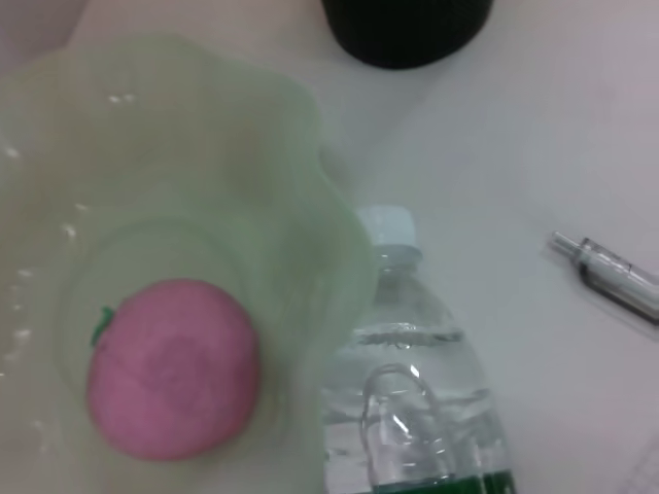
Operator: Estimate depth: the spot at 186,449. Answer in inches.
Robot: 8.5
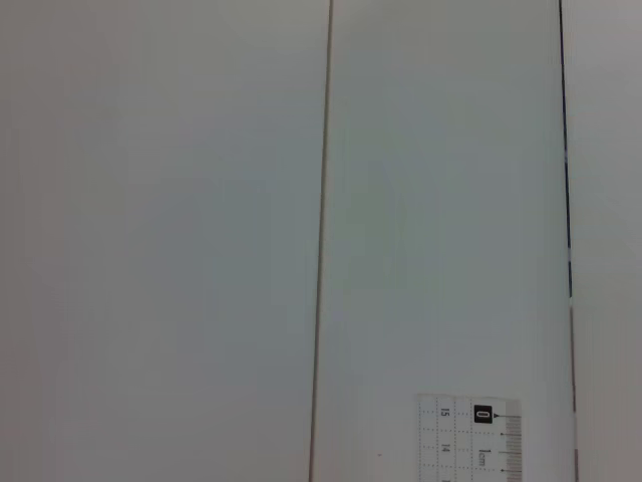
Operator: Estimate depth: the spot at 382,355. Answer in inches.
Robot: 21.3
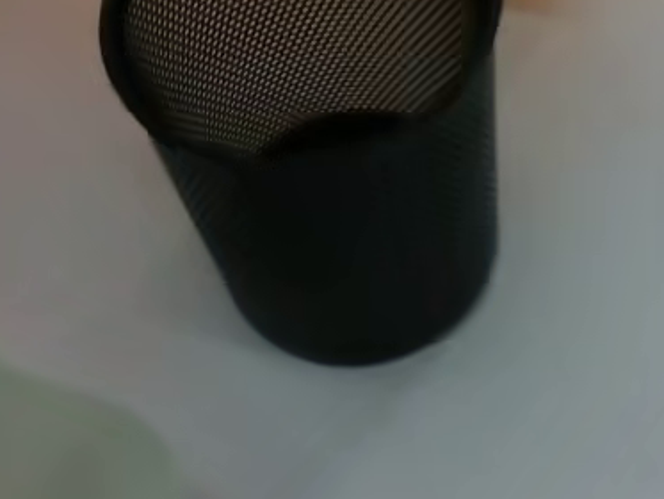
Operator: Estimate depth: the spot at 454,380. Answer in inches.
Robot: 11.2
